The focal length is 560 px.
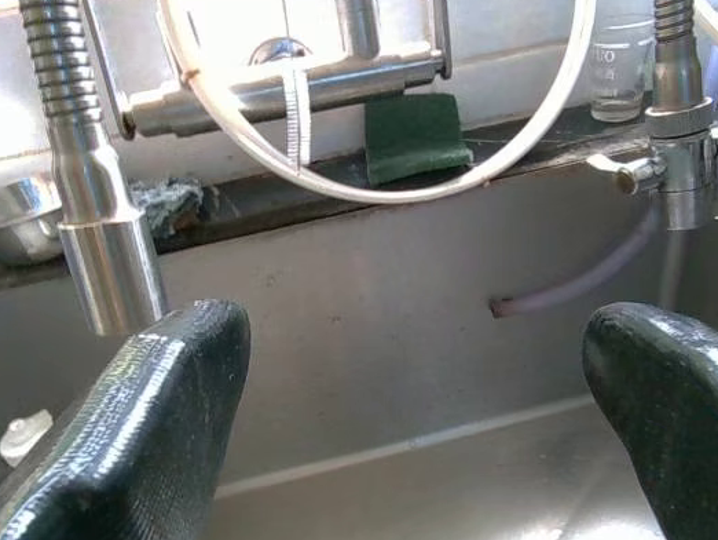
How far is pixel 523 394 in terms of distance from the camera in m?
0.433

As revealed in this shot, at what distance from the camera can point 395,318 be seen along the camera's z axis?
378mm

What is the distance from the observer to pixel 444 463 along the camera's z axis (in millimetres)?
428

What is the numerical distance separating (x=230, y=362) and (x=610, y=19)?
13.07 inches

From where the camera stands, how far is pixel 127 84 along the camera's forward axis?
1.043 ft

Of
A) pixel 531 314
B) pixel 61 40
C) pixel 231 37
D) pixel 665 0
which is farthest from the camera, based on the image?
pixel 531 314

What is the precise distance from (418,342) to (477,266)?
0.232 feet

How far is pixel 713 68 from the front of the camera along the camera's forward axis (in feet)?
1.018

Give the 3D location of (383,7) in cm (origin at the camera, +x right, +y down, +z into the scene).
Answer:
(1.3, -14.6, 30.8)

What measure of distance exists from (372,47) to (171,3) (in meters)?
0.103

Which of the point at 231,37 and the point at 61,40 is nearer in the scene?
the point at 61,40

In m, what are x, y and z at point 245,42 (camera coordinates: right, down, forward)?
(-0.066, -0.131, 0.321)

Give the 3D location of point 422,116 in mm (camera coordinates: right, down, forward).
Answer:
(40, -98, 352)

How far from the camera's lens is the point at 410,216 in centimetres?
33.7

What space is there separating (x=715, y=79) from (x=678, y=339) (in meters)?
0.316

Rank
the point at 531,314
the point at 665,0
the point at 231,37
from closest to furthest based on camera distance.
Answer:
the point at 665,0, the point at 231,37, the point at 531,314

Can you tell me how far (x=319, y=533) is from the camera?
15.69 inches

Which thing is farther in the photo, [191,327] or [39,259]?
[39,259]

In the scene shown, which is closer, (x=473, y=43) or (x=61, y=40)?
(x=61, y=40)

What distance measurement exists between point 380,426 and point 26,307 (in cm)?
25.6

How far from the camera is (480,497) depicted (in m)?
0.400

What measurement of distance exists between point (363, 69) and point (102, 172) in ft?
0.626

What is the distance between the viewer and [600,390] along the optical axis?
0.095m
